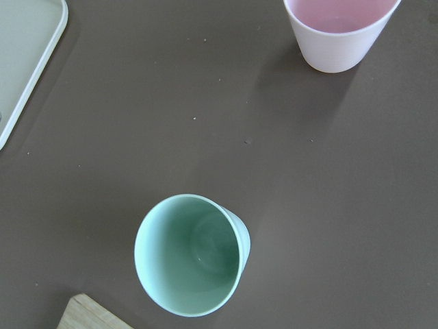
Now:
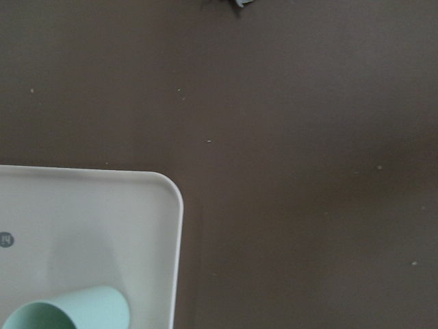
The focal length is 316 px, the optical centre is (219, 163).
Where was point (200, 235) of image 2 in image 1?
[82, 52]
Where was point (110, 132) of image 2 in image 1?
out of view
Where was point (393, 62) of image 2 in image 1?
out of view
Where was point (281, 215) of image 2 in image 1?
[140, 54]
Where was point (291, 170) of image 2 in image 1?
[162, 23]
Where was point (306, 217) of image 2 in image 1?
[156, 61]
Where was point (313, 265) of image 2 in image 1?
[143, 98]
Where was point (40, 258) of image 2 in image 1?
out of view
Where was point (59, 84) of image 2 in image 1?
out of view
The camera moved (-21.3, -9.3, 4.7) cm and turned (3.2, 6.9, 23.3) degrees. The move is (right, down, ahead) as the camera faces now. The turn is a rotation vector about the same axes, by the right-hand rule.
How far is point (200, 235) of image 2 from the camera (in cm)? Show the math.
In image 1: (82, 52)
Lens distortion: small
Without the rotation = (82, 52) rotated by (-3.2, -6.9, -23.3) degrees = (5, 138)
Disparity in x = 5 − 200 = -195 px
Pixels from centre = 5 − 219 = -214 px
Depth = (focal length × move right − pixels from centre × move ahead) ÷ disparity = (316 × (-21.3) − (-214) × 4.7) ÷ (-195) = (-6730.8 − (-1005.8)) ÷ (-195) = -5725 ÷ (-195) = 29.4 cm
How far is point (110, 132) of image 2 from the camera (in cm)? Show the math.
In image 1: out of view, so can't triangulate
Depth ≈ 32.5 cm
